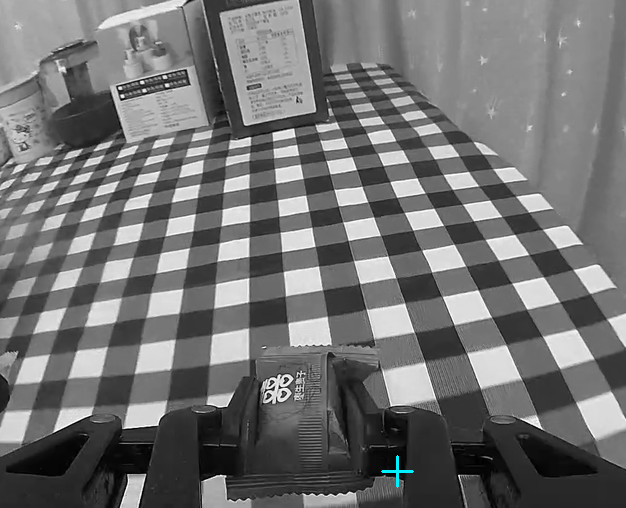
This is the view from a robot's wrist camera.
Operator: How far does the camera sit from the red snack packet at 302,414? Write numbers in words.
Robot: Twelve centimetres.
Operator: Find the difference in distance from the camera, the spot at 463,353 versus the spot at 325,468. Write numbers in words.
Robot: Sixteen centimetres.
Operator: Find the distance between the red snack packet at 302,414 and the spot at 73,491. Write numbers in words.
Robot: Seven centimetres.
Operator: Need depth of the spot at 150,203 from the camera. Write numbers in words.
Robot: Forty-seven centimetres.
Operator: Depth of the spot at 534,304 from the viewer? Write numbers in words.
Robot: Thirty centimetres.
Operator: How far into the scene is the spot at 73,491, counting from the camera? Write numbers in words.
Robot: Six centimetres.
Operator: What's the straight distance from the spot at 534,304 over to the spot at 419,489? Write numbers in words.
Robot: Twenty-seven centimetres.
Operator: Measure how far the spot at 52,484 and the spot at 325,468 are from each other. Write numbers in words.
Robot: Eight centimetres.
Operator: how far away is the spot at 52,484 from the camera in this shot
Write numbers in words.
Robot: Six centimetres.
